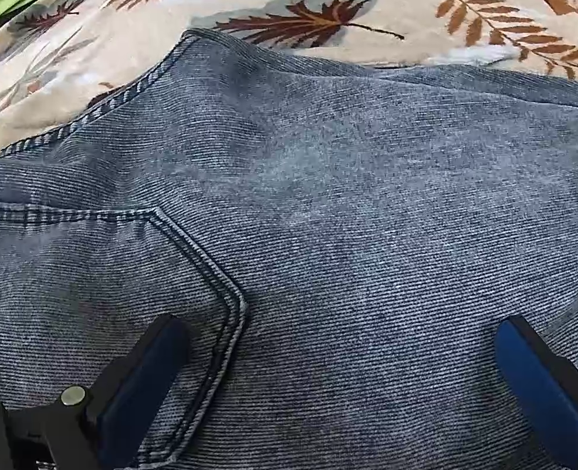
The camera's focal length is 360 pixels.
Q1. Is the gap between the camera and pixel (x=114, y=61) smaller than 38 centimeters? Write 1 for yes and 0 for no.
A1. 1

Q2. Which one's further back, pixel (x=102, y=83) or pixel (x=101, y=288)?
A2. pixel (x=102, y=83)

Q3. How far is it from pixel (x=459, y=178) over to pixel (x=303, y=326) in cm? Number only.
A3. 8.2

